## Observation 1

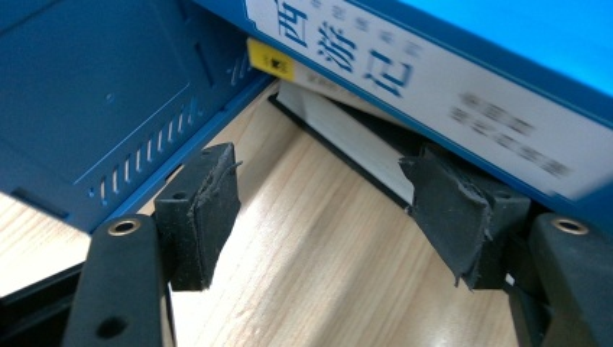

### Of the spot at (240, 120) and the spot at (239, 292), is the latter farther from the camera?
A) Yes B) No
B

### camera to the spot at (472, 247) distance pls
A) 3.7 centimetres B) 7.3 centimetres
B

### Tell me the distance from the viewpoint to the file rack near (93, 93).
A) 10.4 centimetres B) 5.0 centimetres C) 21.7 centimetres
A

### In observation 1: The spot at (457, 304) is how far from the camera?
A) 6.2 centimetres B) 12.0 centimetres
B

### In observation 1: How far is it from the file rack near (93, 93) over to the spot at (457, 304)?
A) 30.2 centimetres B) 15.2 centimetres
B

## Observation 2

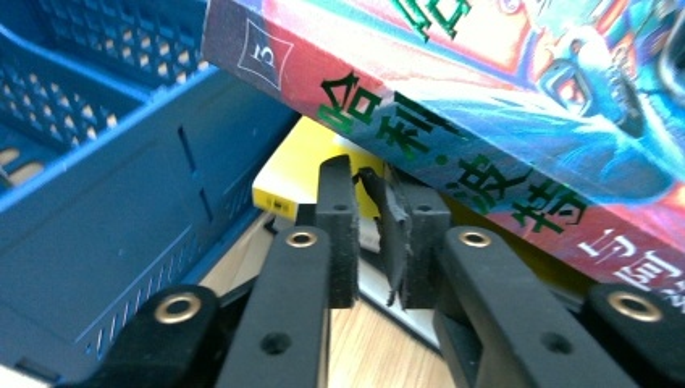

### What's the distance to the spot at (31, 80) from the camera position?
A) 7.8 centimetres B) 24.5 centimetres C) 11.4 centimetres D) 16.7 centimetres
D

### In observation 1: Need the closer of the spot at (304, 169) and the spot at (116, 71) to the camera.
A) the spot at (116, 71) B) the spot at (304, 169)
A

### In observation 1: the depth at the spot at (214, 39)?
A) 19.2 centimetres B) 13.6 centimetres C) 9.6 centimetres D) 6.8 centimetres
B

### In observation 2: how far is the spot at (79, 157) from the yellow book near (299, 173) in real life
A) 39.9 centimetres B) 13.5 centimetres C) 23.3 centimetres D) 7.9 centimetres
D

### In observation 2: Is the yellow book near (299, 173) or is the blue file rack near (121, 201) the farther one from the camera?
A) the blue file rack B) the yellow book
B

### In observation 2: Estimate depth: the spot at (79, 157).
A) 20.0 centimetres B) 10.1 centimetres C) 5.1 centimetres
B

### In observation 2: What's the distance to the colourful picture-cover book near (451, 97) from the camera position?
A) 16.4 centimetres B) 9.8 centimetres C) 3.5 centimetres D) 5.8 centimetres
B

